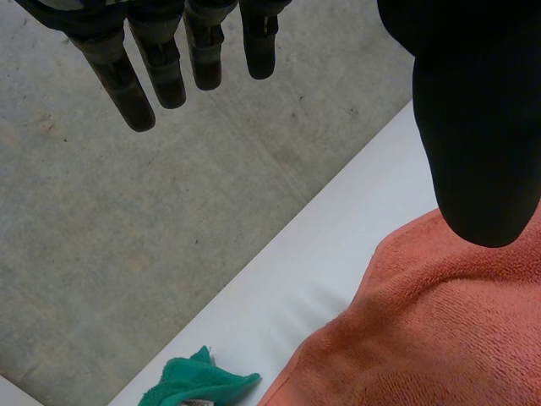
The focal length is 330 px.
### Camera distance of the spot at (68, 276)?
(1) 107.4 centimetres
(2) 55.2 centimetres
(2)

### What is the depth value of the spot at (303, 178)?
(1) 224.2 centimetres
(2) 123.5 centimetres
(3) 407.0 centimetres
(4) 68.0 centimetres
(4)

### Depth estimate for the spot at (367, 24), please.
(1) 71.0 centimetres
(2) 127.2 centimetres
(1)

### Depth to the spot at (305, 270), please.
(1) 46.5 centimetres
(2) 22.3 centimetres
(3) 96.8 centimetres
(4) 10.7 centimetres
(1)

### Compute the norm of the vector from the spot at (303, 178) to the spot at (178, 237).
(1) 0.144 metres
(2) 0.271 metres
(2)

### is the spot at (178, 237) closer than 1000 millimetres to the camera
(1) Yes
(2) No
(1)

